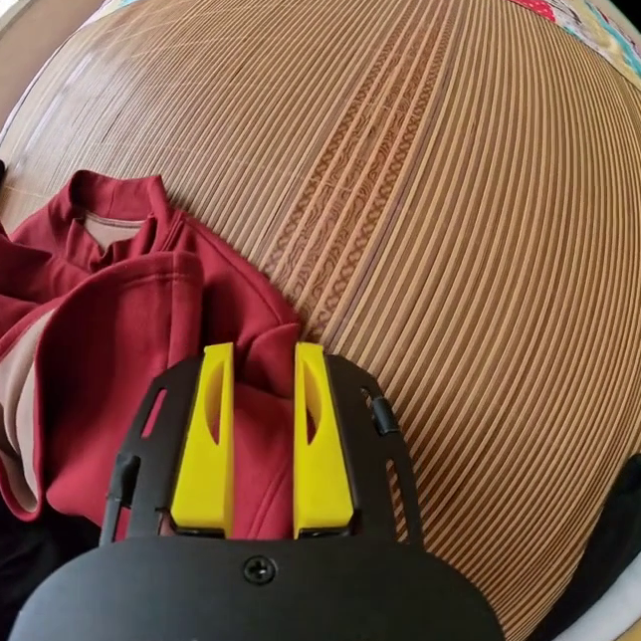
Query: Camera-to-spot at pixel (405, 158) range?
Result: 6.5in
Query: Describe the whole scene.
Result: A black gripper with yellow fingers reaches over a brown striped mat that has a decorative patterned band running along it. A dark red garment with a paler lining lies crumpled on the left, partly behind the gripper. Dark and white fabric shows at the lower right, and colorful patterned cloth peeks in along the top.
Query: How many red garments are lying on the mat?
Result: There is one red garment on the mat.
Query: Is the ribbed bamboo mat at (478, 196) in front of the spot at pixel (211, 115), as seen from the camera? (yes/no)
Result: Yes
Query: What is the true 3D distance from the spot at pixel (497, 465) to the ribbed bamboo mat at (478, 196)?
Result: 6.2in
